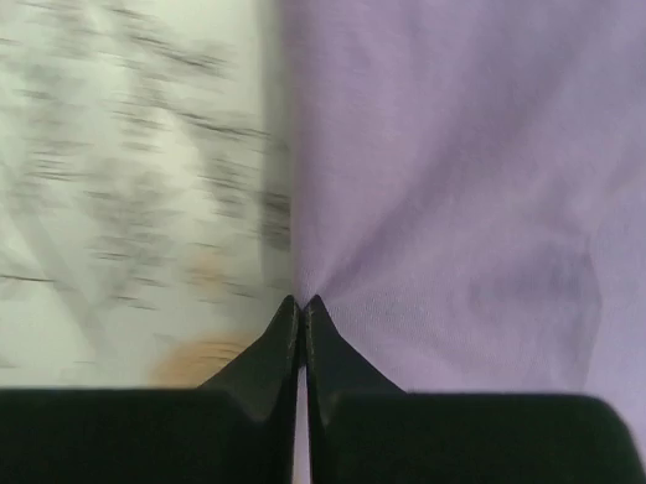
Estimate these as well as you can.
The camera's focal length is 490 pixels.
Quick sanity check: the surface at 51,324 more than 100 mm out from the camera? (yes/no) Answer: yes
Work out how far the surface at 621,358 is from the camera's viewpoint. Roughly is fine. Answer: 182 mm
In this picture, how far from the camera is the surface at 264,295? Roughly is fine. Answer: 149 mm
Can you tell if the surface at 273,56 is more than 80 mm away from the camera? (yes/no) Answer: yes
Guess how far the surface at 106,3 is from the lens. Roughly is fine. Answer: 113 mm
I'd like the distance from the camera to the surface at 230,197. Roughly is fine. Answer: 136 mm
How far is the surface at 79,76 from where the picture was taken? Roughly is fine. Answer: 118 mm
